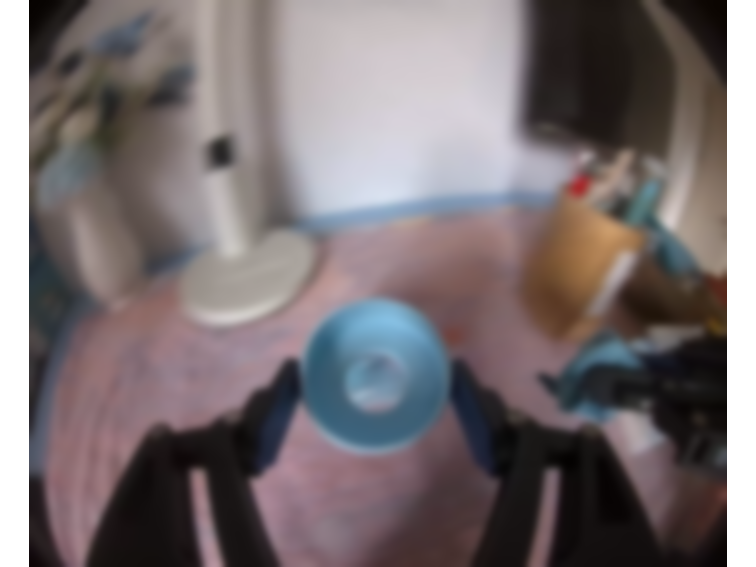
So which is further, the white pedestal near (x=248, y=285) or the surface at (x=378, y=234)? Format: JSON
{"result": "surface at (x=378, y=234)"}

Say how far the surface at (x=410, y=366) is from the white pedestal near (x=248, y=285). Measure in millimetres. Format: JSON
{"result_mm": 183}

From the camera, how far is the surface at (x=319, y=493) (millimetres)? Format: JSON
{"result_mm": 122}

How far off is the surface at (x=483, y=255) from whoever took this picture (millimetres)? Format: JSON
{"result_mm": 300}

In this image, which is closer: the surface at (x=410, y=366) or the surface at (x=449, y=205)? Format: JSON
{"result": "surface at (x=410, y=366)"}

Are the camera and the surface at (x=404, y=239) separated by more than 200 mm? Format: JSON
{"result": true}

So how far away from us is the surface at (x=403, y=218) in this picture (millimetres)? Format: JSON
{"result_mm": 373}

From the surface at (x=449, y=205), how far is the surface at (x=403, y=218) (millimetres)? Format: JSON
{"result_mm": 98}

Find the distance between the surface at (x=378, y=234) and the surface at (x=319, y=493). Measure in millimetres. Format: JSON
{"result_mm": 281}

